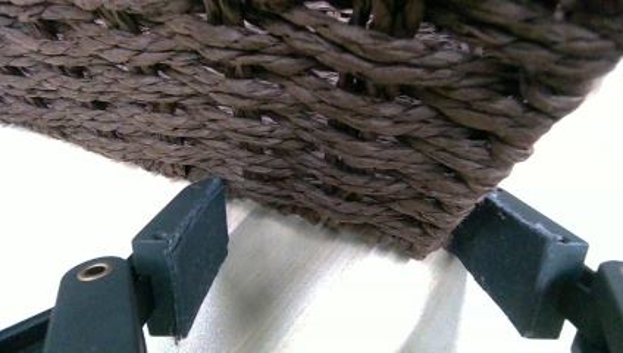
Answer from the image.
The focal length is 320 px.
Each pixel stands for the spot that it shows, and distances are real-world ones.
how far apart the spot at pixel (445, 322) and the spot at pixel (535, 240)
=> About 52mm apart.
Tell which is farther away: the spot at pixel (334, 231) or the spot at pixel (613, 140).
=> It would be the spot at pixel (613, 140).
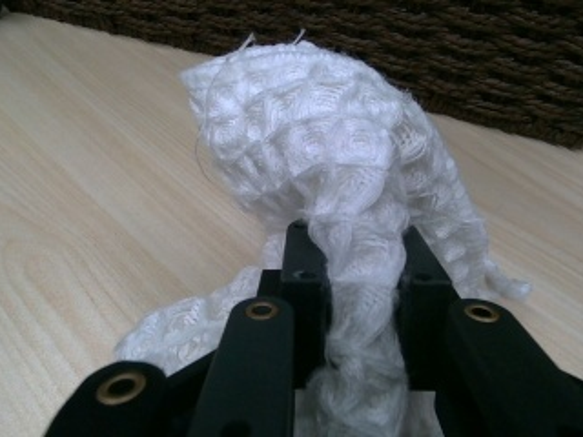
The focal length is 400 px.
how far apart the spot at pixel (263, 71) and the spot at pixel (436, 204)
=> About 55mm apart.
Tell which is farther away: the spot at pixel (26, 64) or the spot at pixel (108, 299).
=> It would be the spot at pixel (26, 64).
